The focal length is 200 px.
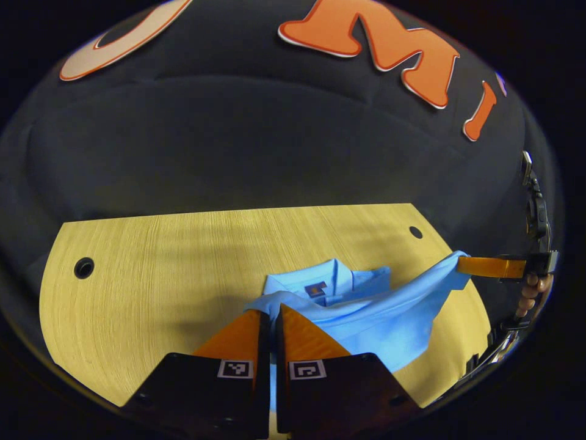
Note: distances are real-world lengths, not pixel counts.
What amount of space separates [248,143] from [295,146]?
0.08 m

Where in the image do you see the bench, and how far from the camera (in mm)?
[157, 269], 273 mm

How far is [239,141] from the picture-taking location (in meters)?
0.28

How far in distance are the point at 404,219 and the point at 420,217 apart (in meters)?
0.12

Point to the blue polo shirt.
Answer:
(370,318)

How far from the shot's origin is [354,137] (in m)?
0.32

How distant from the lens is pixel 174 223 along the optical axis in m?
0.36

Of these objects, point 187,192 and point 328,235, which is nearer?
point 187,192

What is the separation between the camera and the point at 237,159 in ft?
0.99

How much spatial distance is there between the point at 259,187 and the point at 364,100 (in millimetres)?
272

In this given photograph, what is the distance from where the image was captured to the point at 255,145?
11.39 inches

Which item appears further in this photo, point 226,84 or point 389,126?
point 389,126

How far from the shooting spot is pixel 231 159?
299 millimetres

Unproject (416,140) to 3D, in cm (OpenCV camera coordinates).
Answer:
(28.4, -20.1, 34.2)

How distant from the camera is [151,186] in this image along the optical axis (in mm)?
290

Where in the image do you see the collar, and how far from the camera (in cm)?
[331,278], 34.2 cm

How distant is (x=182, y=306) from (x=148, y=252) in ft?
0.48

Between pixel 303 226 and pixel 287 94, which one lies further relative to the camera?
pixel 303 226

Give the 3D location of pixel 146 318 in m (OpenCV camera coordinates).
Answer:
(-0.219, 0.171, 0.198)

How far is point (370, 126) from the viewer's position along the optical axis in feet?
0.98
